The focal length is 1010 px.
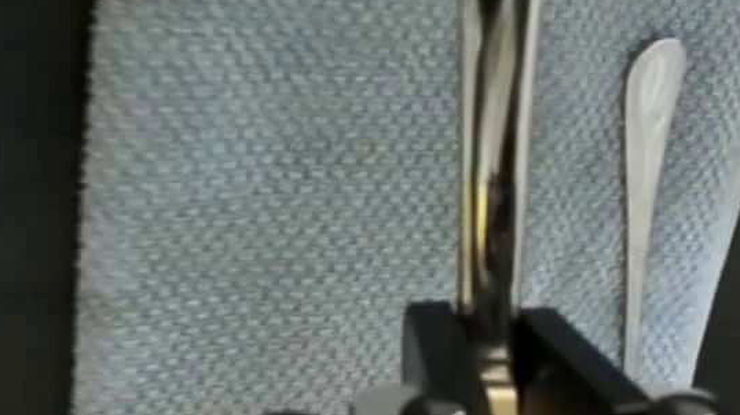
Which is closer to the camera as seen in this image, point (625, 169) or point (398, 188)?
point (398, 188)

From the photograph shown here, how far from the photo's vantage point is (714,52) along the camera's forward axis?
30.7 centimetres

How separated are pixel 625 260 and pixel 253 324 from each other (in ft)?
0.399

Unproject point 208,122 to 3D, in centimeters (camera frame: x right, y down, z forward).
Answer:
(-4.0, -2.1, 24.8)

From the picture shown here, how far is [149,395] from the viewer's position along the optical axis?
25.6 centimetres

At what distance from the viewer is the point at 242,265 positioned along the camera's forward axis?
0.262m

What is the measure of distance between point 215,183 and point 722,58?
15.8cm

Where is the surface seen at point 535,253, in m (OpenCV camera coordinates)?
(0.048, 0.014, 0.299)

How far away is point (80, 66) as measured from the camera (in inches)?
9.56

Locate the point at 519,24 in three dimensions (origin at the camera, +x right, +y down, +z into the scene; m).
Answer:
(0.022, -0.027, 0.154)

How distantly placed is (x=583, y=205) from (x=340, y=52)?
93 millimetres

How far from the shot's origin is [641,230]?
31.6 centimetres

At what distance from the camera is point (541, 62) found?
282 mm

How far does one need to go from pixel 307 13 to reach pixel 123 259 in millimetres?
76

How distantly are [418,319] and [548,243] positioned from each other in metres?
0.146

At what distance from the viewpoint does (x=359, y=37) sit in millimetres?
260

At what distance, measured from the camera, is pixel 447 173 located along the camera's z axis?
0.282 metres

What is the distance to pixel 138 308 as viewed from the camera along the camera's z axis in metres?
0.250
